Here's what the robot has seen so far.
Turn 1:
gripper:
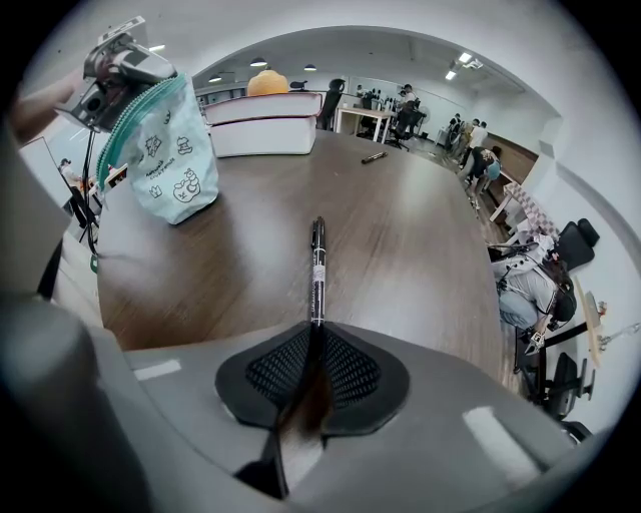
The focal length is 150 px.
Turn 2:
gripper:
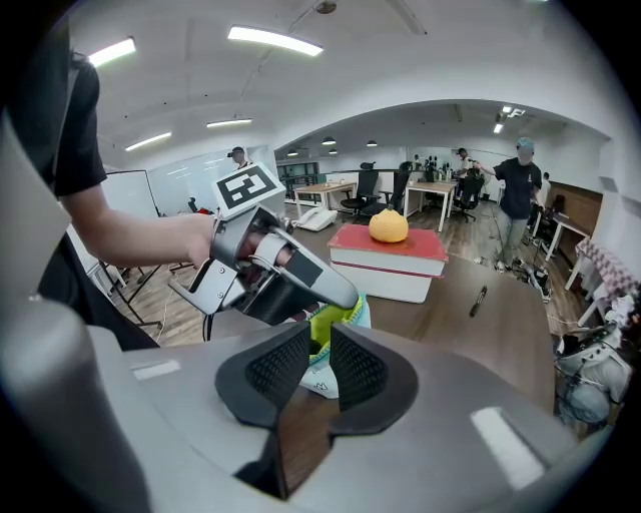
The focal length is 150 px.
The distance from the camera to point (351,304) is 0.14 m.
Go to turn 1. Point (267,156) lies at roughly 0.32 m from the camera.
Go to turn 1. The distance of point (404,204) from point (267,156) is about 0.32 m.
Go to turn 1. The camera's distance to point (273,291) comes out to 0.13 m.
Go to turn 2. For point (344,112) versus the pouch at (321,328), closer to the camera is the pouch at (321,328).
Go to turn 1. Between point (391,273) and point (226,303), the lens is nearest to point (226,303).
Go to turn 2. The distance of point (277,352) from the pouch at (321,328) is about 0.08 m.
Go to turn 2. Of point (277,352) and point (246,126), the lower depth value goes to point (277,352).
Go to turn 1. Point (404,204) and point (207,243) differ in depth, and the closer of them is point (207,243).
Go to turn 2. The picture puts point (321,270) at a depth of 0.13 m.
